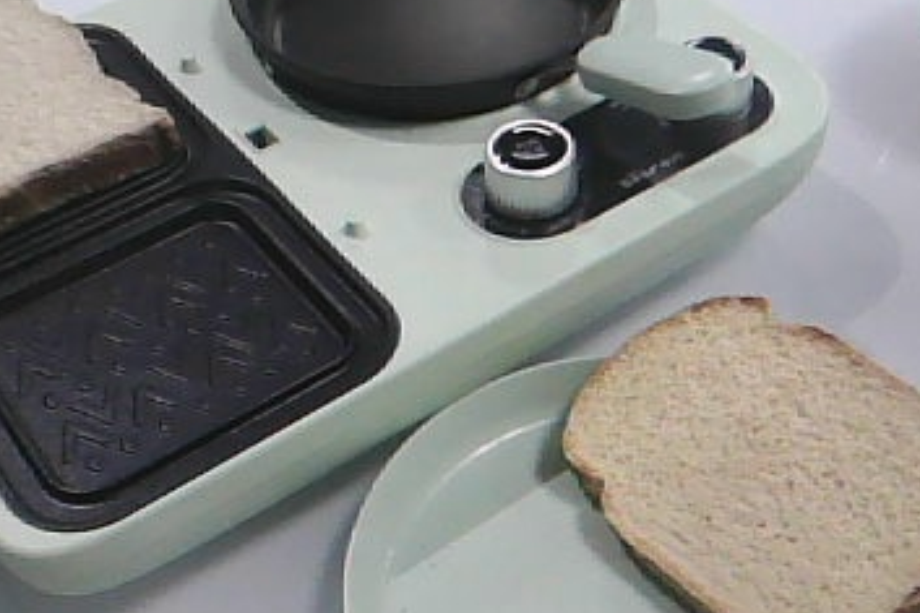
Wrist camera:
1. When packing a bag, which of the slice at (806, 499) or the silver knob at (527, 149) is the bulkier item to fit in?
The slice.
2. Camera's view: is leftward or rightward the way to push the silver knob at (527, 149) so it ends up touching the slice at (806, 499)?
Rightward.
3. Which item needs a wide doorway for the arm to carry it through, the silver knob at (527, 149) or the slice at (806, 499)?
The slice.
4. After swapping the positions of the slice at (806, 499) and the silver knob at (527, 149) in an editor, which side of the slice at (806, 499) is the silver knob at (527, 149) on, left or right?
Right.
